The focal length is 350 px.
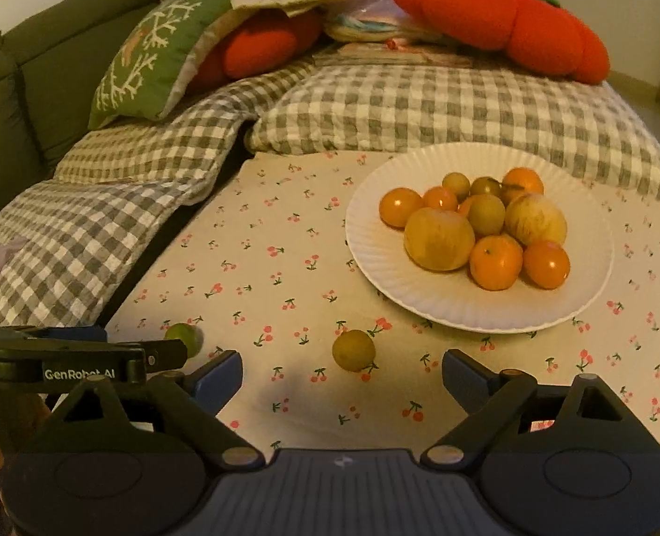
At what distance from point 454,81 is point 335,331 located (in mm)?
338

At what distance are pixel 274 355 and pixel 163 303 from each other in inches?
5.31

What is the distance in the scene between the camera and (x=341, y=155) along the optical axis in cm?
39.8

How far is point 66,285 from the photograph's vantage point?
27.9cm

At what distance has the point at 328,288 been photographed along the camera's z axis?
27.7 cm

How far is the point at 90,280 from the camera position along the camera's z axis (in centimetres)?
29.1

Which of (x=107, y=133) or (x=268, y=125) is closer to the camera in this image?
(x=268, y=125)

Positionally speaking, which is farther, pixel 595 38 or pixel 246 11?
pixel 246 11

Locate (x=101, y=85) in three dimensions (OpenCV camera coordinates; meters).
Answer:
(-0.428, -0.340, 0.478)

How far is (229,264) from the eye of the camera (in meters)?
0.320

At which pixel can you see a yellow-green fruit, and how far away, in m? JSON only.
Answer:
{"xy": [353, 350], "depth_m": 0.215}

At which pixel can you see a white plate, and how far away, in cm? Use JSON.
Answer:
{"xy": [382, 278], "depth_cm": 22.3}

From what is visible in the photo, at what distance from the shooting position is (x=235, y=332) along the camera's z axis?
0.871 feet

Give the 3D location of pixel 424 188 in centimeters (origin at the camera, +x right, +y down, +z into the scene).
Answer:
(8.4, -7.2, 30.0)

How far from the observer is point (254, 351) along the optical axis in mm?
250

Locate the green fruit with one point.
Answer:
[187,336]

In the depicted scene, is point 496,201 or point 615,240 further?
point 615,240

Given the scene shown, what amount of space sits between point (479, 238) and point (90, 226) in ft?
1.264

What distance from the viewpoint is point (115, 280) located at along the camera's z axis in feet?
0.984

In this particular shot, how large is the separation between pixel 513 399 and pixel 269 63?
61.3 cm

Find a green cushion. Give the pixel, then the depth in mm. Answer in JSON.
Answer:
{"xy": [158, 49], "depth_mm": 395}
